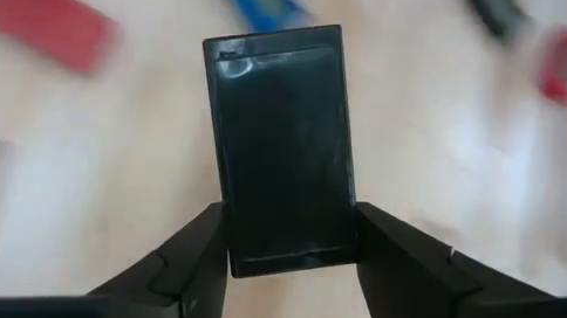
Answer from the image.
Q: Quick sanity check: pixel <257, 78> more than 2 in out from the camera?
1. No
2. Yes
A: 2
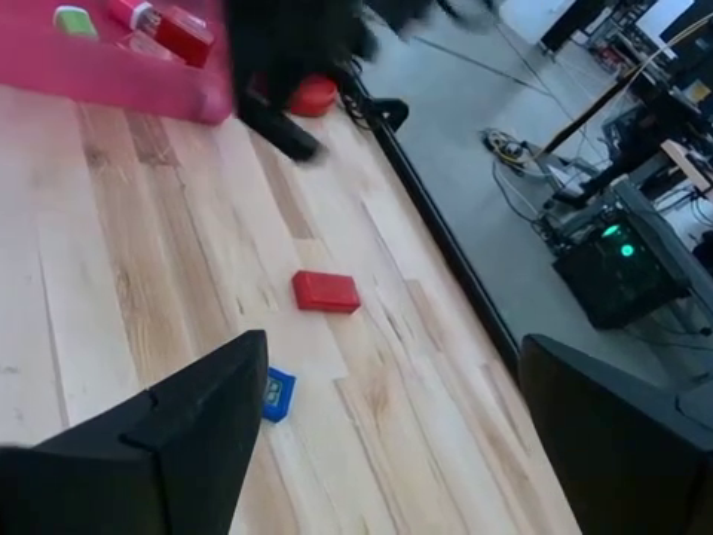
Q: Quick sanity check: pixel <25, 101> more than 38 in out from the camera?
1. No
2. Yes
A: 1
